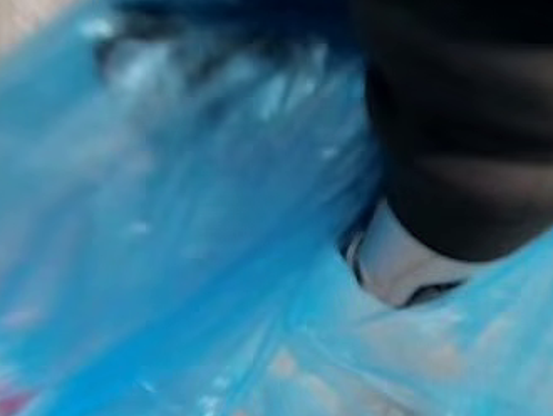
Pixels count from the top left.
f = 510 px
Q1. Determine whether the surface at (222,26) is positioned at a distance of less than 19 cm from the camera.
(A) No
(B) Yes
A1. (B)

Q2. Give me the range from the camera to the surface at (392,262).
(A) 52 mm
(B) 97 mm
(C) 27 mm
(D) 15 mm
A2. (B)

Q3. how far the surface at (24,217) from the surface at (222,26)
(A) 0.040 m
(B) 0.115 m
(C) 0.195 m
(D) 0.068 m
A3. (D)

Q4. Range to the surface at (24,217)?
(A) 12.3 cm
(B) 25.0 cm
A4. (A)

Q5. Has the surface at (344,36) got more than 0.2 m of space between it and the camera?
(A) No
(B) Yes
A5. (A)

